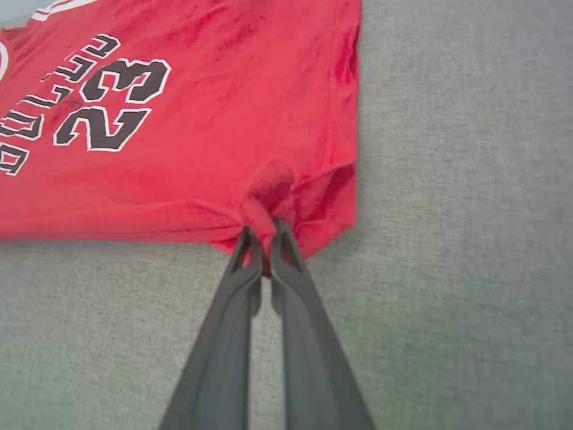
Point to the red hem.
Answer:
(271, 184)

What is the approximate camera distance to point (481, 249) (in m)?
0.14

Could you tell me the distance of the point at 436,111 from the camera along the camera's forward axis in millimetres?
167

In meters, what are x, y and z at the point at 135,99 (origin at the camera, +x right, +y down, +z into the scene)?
(-0.115, -0.088, 0.209)

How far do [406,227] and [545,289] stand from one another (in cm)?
6.0

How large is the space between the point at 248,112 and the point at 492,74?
144 mm

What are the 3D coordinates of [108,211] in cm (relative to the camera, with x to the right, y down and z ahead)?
(-10.0, -0.2, 15.5)

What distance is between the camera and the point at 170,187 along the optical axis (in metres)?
0.17

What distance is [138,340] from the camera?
148 millimetres

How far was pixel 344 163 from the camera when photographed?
0.15m

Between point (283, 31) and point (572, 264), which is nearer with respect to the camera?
point (572, 264)

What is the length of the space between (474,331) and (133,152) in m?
0.21

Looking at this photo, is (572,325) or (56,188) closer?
(572,325)

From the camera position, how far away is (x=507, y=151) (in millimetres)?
152

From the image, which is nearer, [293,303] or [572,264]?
[293,303]

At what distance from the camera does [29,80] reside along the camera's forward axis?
25.7cm

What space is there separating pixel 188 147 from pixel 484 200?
0.16 m

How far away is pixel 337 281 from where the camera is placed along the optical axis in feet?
0.46
